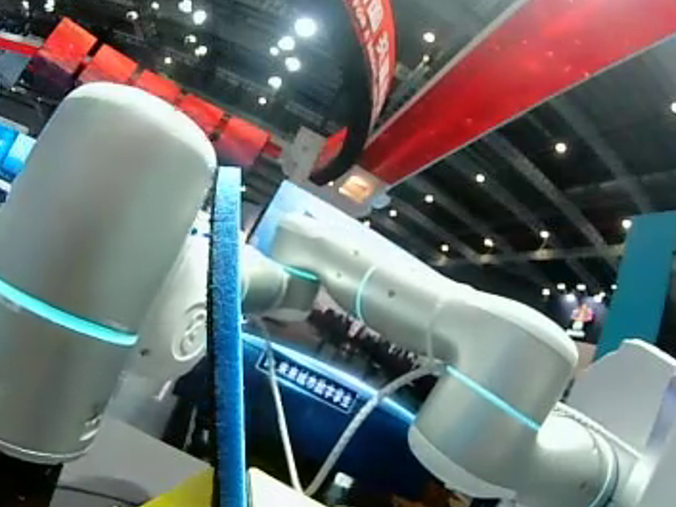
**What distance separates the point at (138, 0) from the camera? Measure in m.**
5.12 m

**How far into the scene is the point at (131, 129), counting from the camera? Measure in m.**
0.16 m

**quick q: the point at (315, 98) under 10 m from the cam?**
Yes

